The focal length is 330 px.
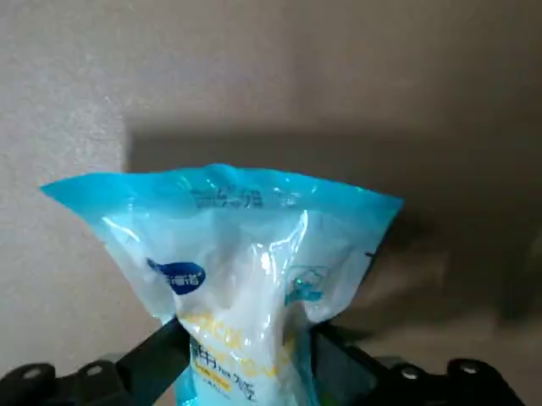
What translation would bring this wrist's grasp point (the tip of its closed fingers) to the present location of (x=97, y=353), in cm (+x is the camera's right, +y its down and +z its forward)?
(-7.9, 2.0, 0.7)

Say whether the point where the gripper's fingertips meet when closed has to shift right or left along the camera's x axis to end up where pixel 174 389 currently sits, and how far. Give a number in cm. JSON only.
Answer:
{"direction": "left", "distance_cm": 3.2}

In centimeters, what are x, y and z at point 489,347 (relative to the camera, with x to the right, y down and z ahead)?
(8.9, 5.9, 13.3)

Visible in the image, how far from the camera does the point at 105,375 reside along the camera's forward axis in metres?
0.097

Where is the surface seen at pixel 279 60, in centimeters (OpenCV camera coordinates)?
(0.2, -3.6, 8.2)

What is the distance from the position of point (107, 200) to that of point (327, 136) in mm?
62

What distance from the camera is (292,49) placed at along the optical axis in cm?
8.1

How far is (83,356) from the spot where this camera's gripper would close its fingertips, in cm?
9.2

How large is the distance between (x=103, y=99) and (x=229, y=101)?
0.119 ft

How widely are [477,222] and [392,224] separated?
26 millimetres

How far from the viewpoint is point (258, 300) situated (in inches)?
3.95

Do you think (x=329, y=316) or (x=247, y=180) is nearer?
(x=247, y=180)

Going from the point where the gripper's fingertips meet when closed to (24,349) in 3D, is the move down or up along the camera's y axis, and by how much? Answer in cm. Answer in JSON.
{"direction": "down", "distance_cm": 2.1}

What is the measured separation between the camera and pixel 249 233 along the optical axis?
0.309 ft

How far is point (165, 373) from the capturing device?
0.375 ft

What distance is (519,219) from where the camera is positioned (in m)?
0.101

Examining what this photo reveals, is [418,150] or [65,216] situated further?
[65,216]

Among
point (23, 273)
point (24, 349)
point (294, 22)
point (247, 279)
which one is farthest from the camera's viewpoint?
point (24, 349)

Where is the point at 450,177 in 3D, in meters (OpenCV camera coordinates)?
(0.052, -0.008, 0.095)

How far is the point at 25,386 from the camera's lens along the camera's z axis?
0.296 ft

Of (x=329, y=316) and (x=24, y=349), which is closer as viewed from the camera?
(x=329, y=316)

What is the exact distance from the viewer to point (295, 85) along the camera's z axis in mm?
85

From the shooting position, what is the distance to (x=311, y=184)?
9.0cm

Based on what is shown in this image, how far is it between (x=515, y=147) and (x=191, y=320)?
108 mm

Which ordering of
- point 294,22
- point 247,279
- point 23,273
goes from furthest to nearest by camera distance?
point 23,273
point 247,279
point 294,22

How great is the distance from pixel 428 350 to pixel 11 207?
173 millimetres

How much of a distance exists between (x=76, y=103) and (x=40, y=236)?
0.198 ft
